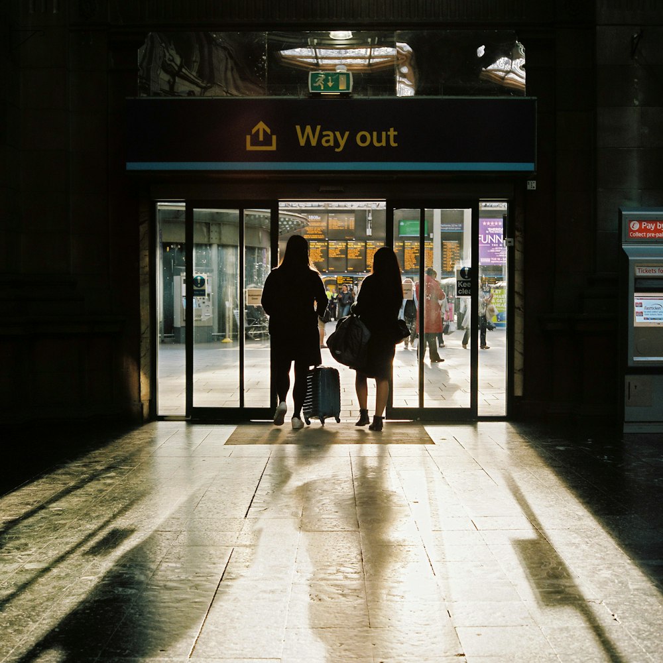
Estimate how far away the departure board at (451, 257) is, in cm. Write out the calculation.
Edge pixels: (452, 240), (451, 274)
True size ≈ 37.6 cm
Size in pixels = √((452 − 451)² + (274 − 240)²) = 34 px
Focal length ≈ 810 px
Depth = focal length × true size / size in pixels = 810 × 37.6 / 34 = 895.8 cm
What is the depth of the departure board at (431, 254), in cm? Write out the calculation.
Edge pixels: (431, 242), (432, 267)
True size ≈ 28.2 cm
Size in pixels = √((432 − 431)² + (267 − 242)²) = 25 px
Depth = focal length × true size / size in pixels = 810 × 28.2 / 25 = 913.7 cm
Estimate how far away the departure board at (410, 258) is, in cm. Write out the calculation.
Edge pixels: (411, 240), (411, 271)
True size ≈ 34.8 cm
Size in pixels = 271 − 240 = 31 px
Depth = focal length × true size / size in pixels = 810 × 34.8 / 31 = 909.3 cm
